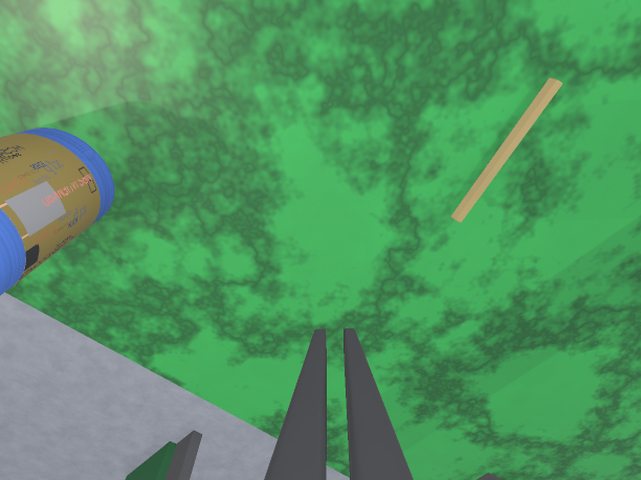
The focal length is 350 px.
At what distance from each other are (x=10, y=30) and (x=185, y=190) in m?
0.100

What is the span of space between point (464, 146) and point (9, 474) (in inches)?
94.52

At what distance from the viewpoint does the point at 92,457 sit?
1.606 m

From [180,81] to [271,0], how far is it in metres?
0.057

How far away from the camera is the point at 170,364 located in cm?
26.0

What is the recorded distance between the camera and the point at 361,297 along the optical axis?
0.772 ft

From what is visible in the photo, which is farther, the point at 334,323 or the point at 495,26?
the point at 334,323

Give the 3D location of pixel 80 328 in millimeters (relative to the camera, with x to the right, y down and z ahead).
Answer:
(-165, 61, 242)

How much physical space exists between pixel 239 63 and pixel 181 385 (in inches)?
9.17

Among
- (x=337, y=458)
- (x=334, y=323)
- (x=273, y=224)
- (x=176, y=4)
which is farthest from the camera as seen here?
(x=337, y=458)

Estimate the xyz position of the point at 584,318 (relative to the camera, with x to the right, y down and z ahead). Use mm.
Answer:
(191, 57, 249)

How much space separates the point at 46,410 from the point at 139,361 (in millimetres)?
1665

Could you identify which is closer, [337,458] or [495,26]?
[495,26]

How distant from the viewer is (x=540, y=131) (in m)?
0.186

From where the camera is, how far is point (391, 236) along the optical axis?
214 mm

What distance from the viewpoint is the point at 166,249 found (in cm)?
21.4

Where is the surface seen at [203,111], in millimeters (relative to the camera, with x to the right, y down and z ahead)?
(-59, -65, 177)

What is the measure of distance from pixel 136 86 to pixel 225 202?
0.232ft

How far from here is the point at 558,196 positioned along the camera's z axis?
0.668 feet

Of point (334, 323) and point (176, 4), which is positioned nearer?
point (176, 4)

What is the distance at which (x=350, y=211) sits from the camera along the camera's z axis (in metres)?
0.205

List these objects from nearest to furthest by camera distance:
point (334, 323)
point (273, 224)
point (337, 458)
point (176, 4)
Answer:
point (176, 4)
point (273, 224)
point (334, 323)
point (337, 458)

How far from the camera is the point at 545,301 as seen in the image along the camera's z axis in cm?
24.1
